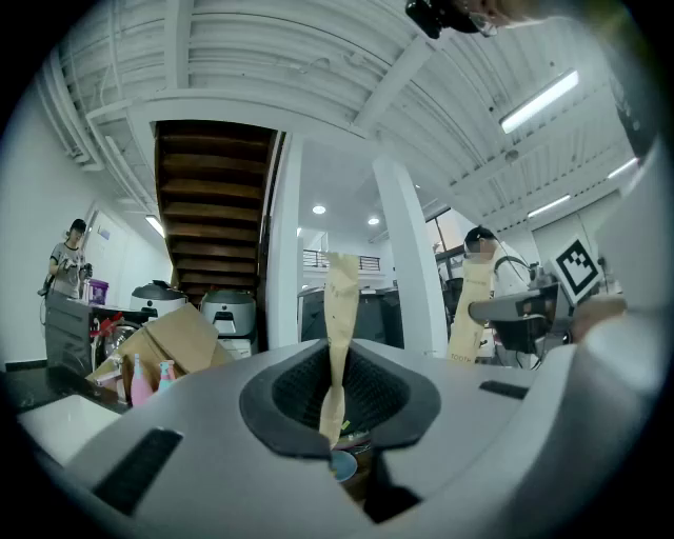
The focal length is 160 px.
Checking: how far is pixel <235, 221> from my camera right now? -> ~1701 mm.
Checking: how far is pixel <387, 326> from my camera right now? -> ~1150 mm.
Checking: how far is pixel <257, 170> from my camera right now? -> ~1383 mm.
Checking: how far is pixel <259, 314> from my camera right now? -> ~2261 mm.
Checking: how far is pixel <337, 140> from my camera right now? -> ~1255 mm.
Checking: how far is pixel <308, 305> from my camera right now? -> ~993 mm.
